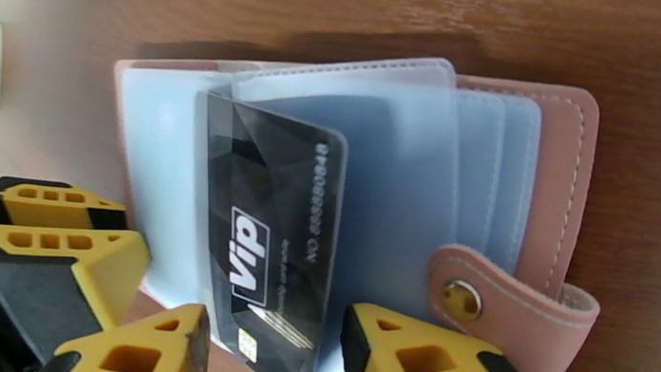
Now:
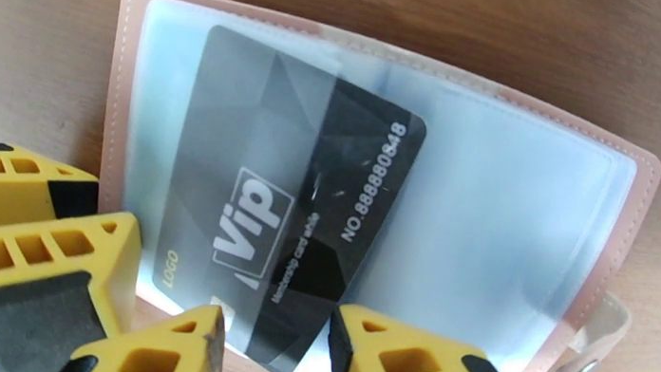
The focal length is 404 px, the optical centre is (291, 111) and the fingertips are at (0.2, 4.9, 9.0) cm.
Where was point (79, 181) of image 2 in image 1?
[111, 210]
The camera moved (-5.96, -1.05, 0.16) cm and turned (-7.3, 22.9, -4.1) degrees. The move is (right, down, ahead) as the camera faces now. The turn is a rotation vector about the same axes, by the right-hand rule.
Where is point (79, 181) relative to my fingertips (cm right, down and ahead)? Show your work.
Match in image 1: (111, 210)
Lens distortion: small
Corrected for the turn = (111, 210) rotated by (7.3, -22.9, 4.1) degrees = (-140, 156)
Disparity in x = -140 - 79 = -219 px
Pixels from centre = -140 - 291 = -431 px
Depth = (focal length * move right - pixels from centre * move ahead) / disparity = (404 * (-5.96) - (-431) * 0.16) / (-219) = (-2407.84 - (-68.96)) / (-219) = -2338.88 / (-219) = 10.7 cm
Right of the camera ≈ -6.4 cm
Down from the camera ≈ 2.1 cm
Offset = (right, down, depth) - fingertips = (-6.4, 2.1, 10.7) - (0.2, 4.9, 9.0) = (-6.6, -2.8, 1.7) cm
Between the fingers? no
